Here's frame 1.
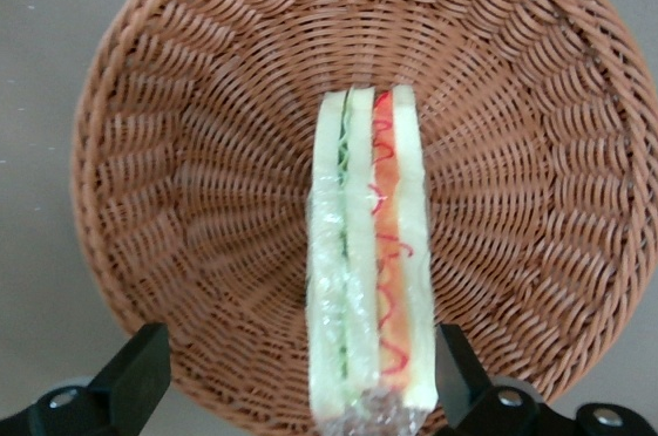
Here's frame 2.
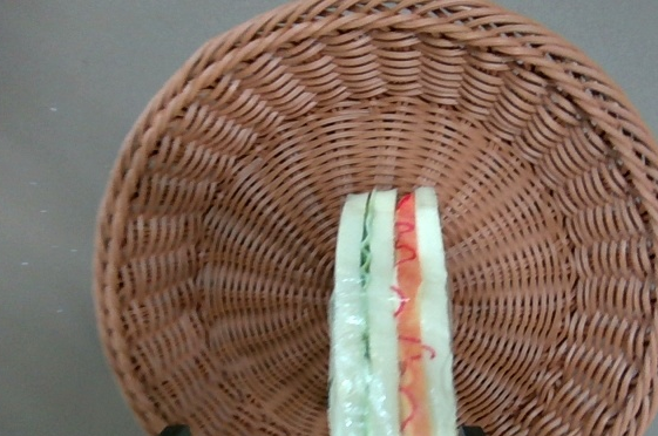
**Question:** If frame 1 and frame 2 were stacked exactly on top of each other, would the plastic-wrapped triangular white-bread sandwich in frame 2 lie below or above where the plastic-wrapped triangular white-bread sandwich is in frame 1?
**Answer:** below

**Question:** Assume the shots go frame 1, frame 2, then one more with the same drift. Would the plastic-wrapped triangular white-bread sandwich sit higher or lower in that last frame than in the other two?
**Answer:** lower

